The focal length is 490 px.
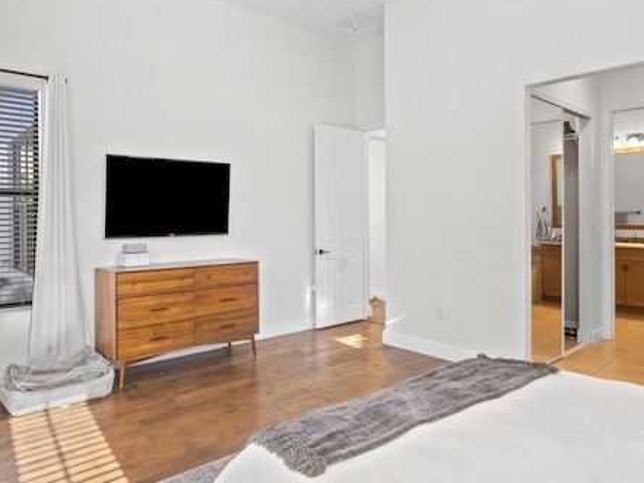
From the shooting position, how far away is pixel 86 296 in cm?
374

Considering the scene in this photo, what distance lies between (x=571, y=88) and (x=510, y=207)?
1.45 metres

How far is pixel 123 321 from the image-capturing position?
11.5ft

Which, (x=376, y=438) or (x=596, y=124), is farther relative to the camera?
(x=596, y=124)

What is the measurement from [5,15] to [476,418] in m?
3.89

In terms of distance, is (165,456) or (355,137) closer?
(165,456)

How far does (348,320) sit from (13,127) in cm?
393

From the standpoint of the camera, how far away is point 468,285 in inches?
169

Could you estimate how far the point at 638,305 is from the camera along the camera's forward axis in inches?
245

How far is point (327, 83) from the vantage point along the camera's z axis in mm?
5628

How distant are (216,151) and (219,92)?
0.57 metres

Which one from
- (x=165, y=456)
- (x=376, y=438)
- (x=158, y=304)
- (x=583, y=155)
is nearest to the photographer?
(x=376, y=438)

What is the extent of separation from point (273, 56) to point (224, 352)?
10.1 feet

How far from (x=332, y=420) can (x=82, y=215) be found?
9.67 feet

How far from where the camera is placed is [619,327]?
5.68 metres

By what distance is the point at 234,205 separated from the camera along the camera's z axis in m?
4.73

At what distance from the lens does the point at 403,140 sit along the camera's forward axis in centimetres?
471

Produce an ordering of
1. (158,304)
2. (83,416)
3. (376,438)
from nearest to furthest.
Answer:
(376,438)
(83,416)
(158,304)

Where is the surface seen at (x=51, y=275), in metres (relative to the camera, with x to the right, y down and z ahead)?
(-2.00, 0.25, 3.44)

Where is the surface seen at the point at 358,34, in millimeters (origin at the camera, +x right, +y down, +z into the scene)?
(407, -2385, 5629)

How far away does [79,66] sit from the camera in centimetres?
366

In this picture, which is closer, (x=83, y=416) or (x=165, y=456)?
(x=165, y=456)

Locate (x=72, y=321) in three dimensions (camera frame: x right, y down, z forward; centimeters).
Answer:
(-191, 61, 357)
